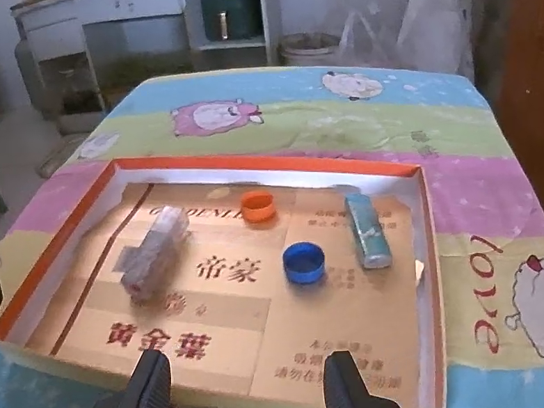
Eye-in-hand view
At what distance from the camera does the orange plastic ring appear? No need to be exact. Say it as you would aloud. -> thirty-eight centimetres
